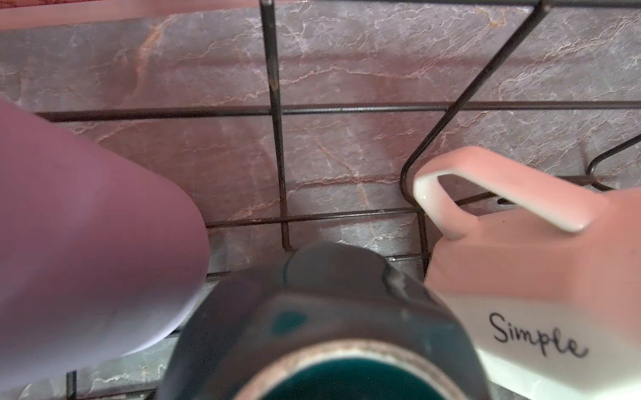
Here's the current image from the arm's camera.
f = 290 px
- range to the smooth lavender cup located at (36,255): 5.7 centimetres
- front-most of the spot at (625,138), the spot at (117,273): the spot at (117,273)
- the spot at (109,382)/the spot at (622,276) farther from lens: the spot at (109,382)
- the spot at (383,67) z distance from camera: 21.3 centimetres
- measured depth of the spot at (239,80): 19.6 centimetres
- the spot at (164,101) camera distance: 18.7 centimetres
